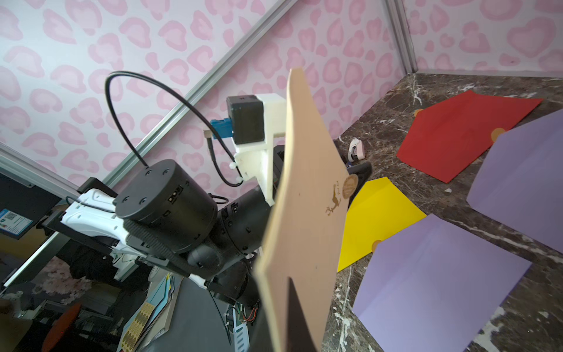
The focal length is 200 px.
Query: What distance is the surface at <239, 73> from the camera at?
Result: Estimated at 56.9 cm.
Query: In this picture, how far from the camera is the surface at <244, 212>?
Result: About 20.0 cm.
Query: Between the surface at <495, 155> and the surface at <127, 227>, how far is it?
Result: About 51.9 cm, straight-line.
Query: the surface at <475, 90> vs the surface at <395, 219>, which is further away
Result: The surface at <475, 90>, it's more distant.
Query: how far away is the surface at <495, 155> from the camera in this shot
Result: Approximately 33.2 cm.
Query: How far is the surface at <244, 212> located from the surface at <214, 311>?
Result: About 49.5 cm.
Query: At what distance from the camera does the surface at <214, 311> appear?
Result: About 55.1 cm from the camera.
